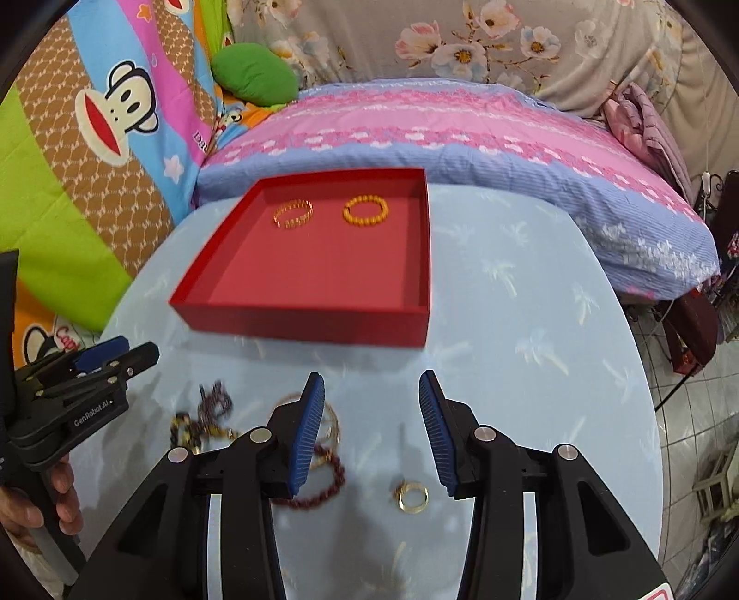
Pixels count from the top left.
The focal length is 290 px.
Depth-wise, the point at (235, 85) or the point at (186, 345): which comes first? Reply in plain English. The point at (186, 345) is nearer.
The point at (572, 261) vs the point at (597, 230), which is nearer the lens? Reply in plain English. It's the point at (572, 261).
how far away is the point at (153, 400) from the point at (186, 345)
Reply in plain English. Around 2.8 inches.
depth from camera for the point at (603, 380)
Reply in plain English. About 7.4 inches from the camera.
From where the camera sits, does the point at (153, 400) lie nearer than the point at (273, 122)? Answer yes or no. yes
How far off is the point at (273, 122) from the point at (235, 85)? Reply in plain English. Around 9.4 inches.
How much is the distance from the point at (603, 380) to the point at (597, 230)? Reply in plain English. Close to 13.3 inches.
